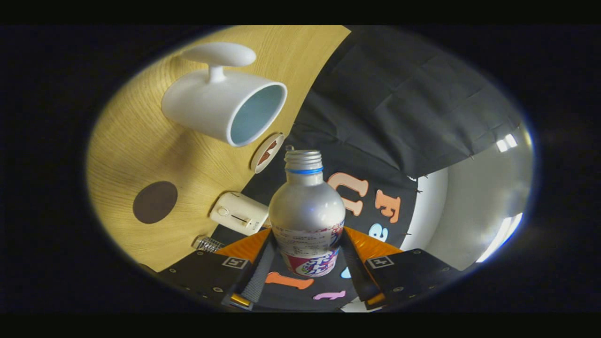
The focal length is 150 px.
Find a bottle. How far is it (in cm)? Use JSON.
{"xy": [307, 211], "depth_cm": 10.2}
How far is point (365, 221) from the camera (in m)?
0.896
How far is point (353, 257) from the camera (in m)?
0.092
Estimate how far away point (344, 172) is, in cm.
94.9
